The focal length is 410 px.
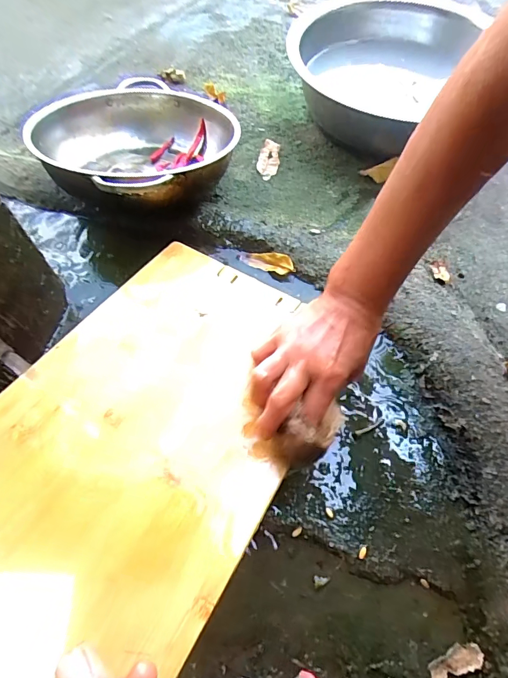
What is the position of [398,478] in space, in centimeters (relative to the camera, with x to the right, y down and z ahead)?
(14.3, 13.8, 40.2)

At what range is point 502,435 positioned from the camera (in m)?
0.406

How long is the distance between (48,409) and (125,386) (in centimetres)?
7.0

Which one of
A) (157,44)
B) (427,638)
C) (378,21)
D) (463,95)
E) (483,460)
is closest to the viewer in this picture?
(463,95)

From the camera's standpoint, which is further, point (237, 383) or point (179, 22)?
point (179, 22)

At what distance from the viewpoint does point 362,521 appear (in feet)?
1.249

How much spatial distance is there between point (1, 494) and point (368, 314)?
1.072 feet

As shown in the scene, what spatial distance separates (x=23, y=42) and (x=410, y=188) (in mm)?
838

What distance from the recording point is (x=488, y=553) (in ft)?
1.185

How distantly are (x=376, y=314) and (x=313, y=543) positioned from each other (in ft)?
0.714

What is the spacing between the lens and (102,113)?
1.978 ft

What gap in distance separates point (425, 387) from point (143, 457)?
0.302m

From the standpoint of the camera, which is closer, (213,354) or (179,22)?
(213,354)

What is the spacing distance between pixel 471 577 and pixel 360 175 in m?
0.532

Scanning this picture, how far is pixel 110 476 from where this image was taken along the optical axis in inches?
13.43

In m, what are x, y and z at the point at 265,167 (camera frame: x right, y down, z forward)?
(0.018, -0.261, 0.619)

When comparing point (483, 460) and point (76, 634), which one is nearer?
point (76, 634)

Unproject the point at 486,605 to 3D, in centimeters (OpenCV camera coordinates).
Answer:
(19.5, 22.4, 34.2)

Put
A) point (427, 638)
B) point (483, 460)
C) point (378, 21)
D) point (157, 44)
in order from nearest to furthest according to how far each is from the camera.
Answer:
point (427, 638)
point (483, 460)
point (378, 21)
point (157, 44)

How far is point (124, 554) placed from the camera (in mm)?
307

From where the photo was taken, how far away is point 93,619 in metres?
0.280

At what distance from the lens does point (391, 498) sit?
0.393 m

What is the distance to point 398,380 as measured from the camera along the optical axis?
45.4 centimetres
